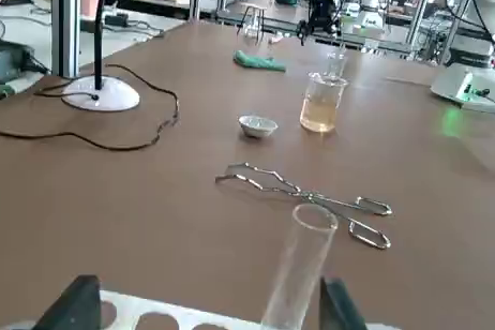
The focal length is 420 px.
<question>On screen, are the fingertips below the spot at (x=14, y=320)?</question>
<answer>No.</answer>
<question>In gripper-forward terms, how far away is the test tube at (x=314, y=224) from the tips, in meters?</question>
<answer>Something like 0.012 m.</answer>
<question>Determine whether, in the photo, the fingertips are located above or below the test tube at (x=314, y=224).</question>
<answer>In the photo, the fingertips are below the test tube at (x=314, y=224).</answer>
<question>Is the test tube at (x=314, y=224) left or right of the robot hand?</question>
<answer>My answer: right.</answer>
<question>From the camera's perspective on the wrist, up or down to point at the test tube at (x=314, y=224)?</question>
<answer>Up, as the camera sees it.</answer>
